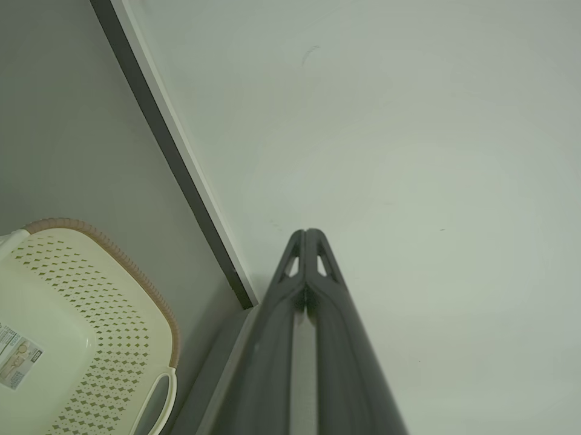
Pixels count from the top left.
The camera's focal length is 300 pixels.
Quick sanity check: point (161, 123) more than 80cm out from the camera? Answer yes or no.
no
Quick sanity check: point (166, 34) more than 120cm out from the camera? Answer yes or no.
no
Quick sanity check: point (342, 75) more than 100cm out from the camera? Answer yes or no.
no
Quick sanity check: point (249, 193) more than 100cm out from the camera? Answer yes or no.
no
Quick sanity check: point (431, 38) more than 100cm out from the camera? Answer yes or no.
no
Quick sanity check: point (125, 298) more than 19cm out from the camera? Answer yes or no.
yes
